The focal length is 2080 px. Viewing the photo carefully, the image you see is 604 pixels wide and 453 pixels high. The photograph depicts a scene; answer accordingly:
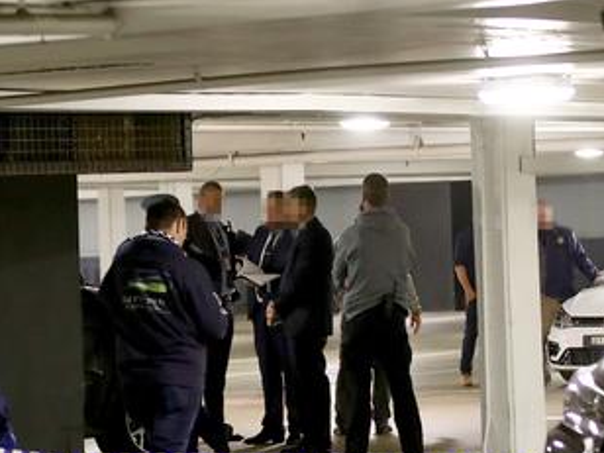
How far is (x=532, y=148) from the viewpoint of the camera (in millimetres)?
13567

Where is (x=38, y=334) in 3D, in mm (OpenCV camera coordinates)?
(-1544, 632, 12128)

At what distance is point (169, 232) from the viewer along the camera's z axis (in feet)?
33.9

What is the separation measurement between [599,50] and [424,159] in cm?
1643

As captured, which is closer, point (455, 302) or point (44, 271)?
point (44, 271)

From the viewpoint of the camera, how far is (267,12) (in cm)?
815

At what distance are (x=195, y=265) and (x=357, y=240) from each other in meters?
3.98

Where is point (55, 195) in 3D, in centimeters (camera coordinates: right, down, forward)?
(-145, -19, 1225)

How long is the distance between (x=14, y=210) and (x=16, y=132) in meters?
0.48

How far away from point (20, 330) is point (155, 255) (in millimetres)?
2144

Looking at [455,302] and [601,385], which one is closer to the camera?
[601,385]

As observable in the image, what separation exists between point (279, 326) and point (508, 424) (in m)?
2.43

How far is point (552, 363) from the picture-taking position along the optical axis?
1877 centimetres

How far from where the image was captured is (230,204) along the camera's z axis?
134 ft

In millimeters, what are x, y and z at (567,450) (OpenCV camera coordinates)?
(1017, 857, 8032)

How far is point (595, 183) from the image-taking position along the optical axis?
122ft

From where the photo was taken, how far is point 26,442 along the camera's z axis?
12.1 metres

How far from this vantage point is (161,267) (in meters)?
10.1

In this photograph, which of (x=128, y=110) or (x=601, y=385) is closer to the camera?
(x=601, y=385)

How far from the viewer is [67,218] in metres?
12.3

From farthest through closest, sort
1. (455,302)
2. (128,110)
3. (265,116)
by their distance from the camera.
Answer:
(455,302) > (265,116) > (128,110)

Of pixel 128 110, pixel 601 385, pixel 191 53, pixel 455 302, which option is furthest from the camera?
pixel 455 302

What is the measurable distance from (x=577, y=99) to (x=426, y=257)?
2399 cm
